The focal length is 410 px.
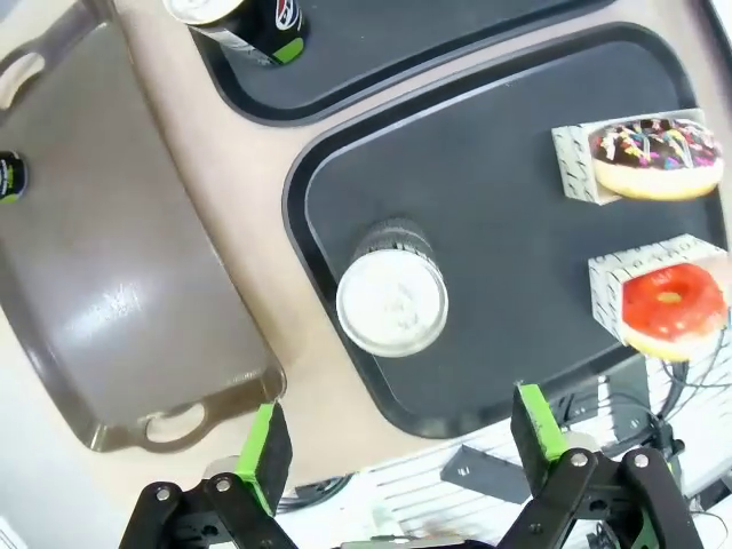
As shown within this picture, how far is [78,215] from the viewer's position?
309 mm

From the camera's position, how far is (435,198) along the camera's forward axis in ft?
0.955

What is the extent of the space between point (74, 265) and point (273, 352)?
0.212 meters

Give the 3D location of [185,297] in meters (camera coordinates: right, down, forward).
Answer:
(-0.150, 0.015, 0.325)

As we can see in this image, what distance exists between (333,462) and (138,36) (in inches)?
16.63

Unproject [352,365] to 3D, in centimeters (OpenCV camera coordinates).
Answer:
(-1.1, 7.0, 33.6)

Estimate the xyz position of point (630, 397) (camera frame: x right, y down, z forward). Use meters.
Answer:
(0.374, 0.165, 0.487)

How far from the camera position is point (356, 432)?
35.9 cm

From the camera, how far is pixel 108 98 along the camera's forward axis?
27.8 centimetres

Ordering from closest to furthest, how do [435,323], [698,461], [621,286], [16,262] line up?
[435,323]
[621,286]
[16,262]
[698,461]

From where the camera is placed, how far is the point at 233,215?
305mm

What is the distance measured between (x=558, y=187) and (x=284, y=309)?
233mm

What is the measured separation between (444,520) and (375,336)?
54.2 centimetres

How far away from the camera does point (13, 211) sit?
31.3cm

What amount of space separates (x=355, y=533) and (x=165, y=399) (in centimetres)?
37.1

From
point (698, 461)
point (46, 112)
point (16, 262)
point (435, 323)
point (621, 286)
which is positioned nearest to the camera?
point (435, 323)

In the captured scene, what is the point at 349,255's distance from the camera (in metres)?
0.306

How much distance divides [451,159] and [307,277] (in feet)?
0.455

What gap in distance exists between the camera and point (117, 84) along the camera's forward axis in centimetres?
27.4

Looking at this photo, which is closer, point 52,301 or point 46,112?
point 46,112

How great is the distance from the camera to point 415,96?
0.270 m

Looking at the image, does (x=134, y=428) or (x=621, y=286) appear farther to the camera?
(x=134, y=428)

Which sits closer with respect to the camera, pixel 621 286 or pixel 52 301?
pixel 621 286
